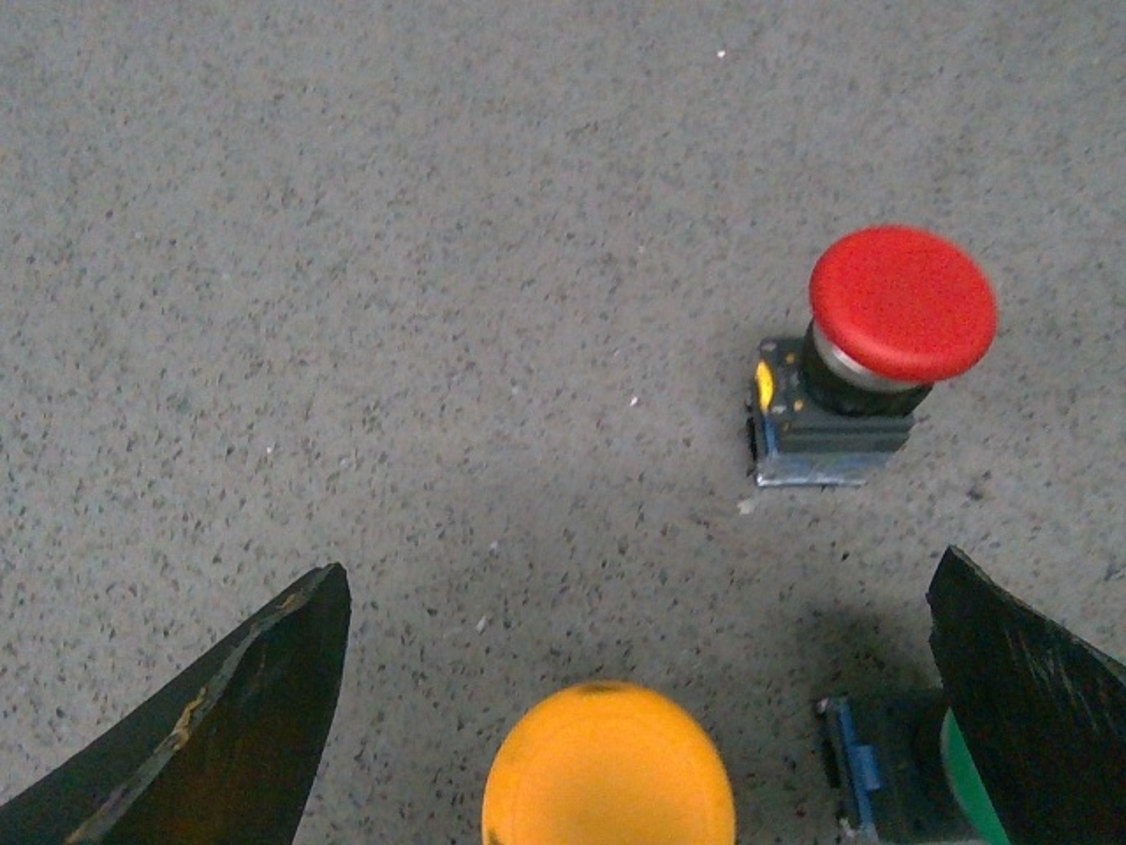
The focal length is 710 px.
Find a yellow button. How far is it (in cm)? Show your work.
Position in the image: (607, 766)
Edges: (493, 763), (722, 763)
Size in the image = 722 - 493 = 229 px
Real size ≈ 3.5 cm
Distance = focal length × real size / size in the image = 710 × 3.5 / 229 = 10.9 cm
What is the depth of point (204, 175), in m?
0.266
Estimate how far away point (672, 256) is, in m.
0.243
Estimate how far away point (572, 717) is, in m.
0.109
